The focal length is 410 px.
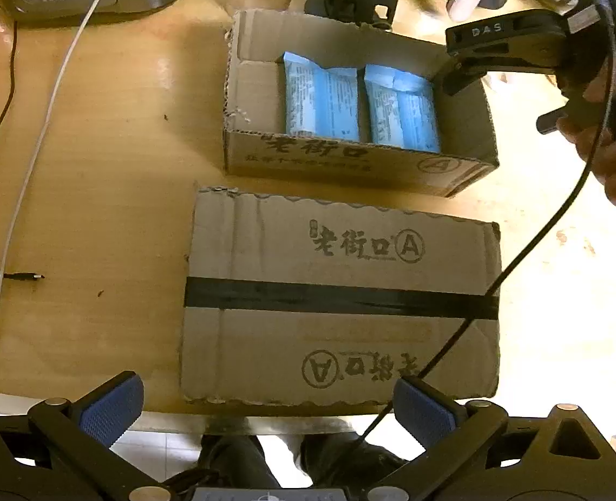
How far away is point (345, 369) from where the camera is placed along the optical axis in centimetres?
23.1

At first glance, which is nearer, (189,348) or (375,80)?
(189,348)

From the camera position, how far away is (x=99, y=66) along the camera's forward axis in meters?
0.323

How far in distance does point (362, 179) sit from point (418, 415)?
25.1cm

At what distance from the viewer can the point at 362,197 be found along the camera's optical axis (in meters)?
0.351

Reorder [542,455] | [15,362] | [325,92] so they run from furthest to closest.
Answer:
[325,92], [15,362], [542,455]

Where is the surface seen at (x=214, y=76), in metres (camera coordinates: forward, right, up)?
(0.346, -0.084, 0.165)

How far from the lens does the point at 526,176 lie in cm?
41.2

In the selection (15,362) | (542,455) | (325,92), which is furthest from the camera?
(325,92)

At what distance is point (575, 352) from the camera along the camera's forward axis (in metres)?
0.382

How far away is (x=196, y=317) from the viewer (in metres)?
0.217

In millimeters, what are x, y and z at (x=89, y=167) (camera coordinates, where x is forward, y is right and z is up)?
(300, -182, 74)

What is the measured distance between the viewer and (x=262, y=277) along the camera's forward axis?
9.10 inches

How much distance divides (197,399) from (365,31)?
0.318 meters

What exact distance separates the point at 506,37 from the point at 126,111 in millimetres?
303

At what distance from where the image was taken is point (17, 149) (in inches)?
11.31

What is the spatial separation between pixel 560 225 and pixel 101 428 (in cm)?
48.7

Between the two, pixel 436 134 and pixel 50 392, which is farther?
pixel 436 134

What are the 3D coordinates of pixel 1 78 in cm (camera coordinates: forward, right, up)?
(29.7, -30.4, 18.8)

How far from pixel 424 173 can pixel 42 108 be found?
0.349 m

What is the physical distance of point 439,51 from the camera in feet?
1.100

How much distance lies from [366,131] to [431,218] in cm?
13.0

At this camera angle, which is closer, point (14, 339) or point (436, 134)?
point (14, 339)
